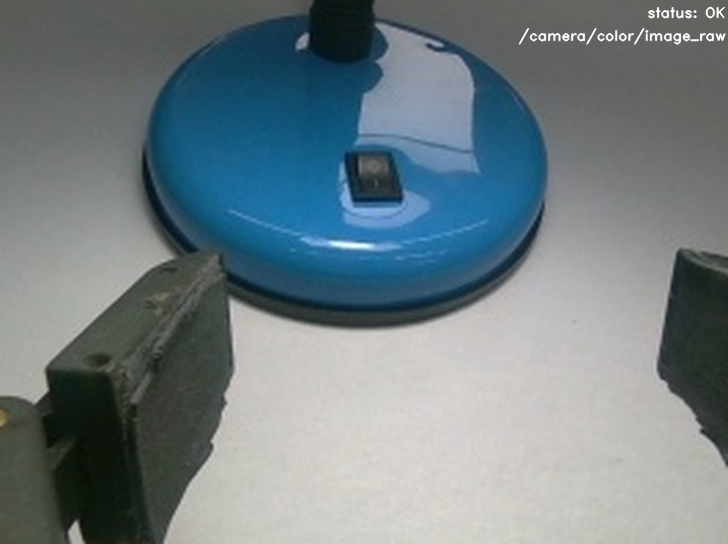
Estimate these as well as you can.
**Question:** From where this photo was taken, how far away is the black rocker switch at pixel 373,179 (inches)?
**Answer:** 7.2 inches

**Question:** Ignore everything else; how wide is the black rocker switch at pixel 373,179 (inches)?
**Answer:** 0.6 inches

